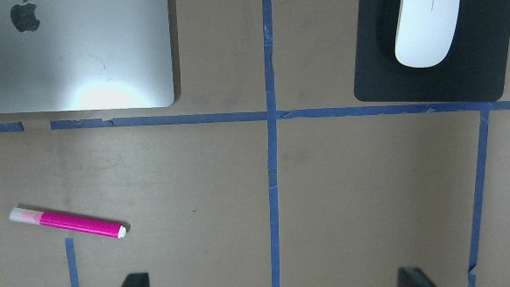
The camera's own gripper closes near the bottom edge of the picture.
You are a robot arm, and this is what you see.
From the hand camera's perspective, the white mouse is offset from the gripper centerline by 154 mm up.
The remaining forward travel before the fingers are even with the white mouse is 272 mm.
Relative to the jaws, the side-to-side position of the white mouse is 178 mm to the right.
